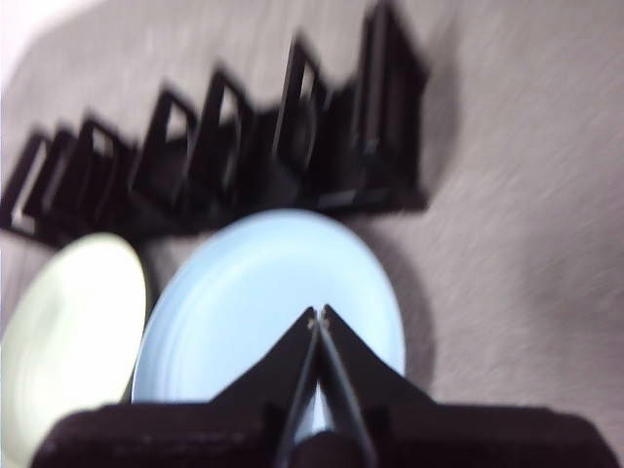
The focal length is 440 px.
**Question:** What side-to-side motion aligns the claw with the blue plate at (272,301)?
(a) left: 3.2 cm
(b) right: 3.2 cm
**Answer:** (a) left: 3.2 cm

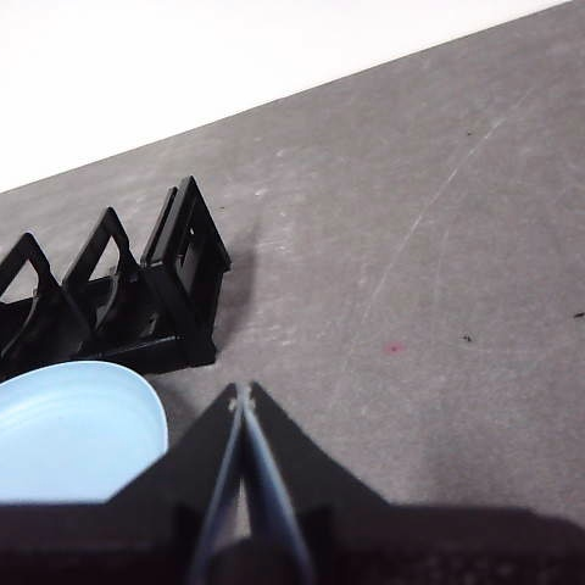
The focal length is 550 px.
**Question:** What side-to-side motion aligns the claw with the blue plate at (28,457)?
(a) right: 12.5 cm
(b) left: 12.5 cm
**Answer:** (b) left: 12.5 cm

